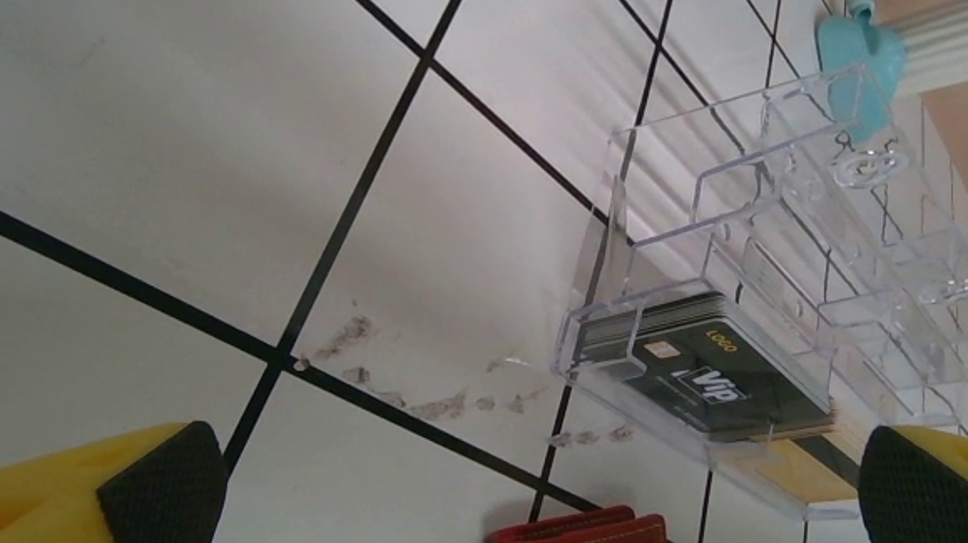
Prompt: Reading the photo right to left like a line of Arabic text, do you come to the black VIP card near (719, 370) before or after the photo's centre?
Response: before

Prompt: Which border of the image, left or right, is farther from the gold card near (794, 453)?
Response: left

